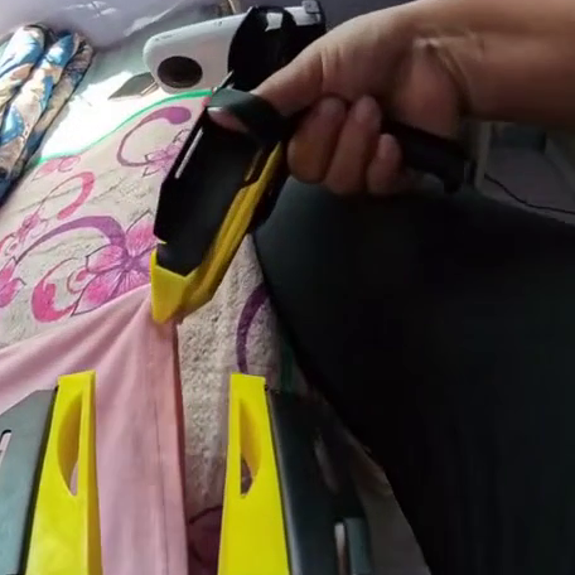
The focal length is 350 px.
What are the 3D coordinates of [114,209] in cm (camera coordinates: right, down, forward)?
(-23.8, -12.1, 46.9)

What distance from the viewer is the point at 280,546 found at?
0.202ft

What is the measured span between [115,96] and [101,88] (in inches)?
5.07

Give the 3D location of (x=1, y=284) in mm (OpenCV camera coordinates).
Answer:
(-442, -29, 442)

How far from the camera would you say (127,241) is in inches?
16.64

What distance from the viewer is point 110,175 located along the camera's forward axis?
1.726 feet

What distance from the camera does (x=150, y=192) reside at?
18.44 inches

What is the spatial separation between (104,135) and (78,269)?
1.215 ft

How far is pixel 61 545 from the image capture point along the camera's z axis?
47 millimetres

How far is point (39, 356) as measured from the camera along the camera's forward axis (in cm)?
33.8

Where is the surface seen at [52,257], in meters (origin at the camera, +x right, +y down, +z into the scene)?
(-0.335, -0.059, 0.446)

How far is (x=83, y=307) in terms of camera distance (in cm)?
37.0

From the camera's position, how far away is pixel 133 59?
85.2cm

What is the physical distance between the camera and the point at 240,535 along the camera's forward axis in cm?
6.2
